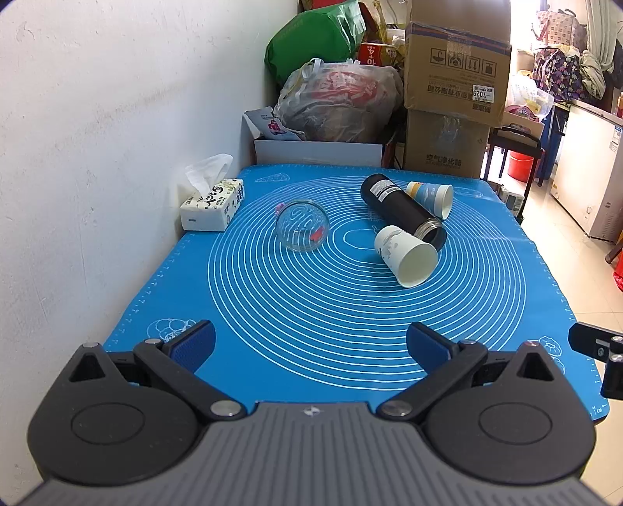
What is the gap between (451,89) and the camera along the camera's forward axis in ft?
1.83

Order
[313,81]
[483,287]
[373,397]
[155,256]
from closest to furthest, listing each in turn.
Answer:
[373,397], [483,287], [155,256], [313,81]

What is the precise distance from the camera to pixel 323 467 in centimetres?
4.3

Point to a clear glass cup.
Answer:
(303, 224)

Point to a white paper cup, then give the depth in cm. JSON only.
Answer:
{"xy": [405, 255], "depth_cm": 35.6}

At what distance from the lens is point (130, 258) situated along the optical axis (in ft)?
1.28

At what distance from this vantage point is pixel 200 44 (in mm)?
460

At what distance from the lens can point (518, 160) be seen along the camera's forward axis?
1.82 meters

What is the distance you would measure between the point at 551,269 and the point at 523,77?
922 mm

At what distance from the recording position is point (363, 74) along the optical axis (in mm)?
719

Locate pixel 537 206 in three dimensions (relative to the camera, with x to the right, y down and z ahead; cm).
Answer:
(159.4, -32.6, 157.8)

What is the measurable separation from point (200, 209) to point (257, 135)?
44.5 cm

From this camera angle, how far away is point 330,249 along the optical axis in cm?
46.4

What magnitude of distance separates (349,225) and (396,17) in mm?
1704

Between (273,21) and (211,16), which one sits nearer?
(211,16)

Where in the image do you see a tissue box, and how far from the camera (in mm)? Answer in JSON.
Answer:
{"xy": [213, 202], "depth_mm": 494}

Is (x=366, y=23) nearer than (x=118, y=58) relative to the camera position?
No

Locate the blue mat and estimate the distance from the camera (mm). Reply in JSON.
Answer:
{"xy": [350, 311], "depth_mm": 359}

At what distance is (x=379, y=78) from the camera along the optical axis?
725 mm

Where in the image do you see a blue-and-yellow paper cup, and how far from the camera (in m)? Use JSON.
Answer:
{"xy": [433, 198], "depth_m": 0.514}

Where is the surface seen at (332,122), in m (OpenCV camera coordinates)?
(0.054, -0.363, 0.746)

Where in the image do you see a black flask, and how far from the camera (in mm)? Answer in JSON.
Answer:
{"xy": [402, 211], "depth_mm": 451}

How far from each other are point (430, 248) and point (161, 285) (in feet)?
1.30
